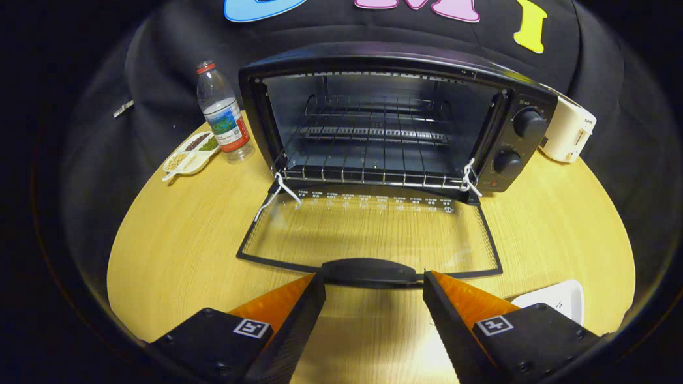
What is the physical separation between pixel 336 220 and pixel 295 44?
0.53 metres

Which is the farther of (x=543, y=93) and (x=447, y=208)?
(x=447, y=208)

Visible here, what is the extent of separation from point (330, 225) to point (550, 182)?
392mm

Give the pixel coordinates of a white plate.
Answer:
[556,296]

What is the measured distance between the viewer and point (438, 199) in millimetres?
258

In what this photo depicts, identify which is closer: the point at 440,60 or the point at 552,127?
the point at 440,60

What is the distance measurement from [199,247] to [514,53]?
2.959 feet

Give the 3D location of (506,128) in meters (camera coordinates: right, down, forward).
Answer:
(0.163, -0.075, 0.159)

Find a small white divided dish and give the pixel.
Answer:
[189, 153]

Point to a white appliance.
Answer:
(569, 130)

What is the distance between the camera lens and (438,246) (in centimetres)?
21.2

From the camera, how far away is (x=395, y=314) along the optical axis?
16.8 centimetres

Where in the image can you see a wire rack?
(374,166)

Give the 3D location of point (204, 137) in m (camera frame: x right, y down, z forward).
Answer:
(-0.336, -0.144, 0.421)

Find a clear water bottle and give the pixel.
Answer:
(224,114)

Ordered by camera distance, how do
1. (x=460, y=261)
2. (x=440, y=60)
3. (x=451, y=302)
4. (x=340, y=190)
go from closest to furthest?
(x=451, y=302) < (x=440, y=60) < (x=460, y=261) < (x=340, y=190)

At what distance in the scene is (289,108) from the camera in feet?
0.86

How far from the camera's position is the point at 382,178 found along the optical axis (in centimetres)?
23.9

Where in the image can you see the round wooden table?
(175, 248)

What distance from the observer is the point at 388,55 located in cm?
13.6

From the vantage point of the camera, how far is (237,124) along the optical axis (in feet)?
0.99

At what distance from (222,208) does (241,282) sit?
135mm

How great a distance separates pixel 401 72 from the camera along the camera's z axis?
142 millimetres
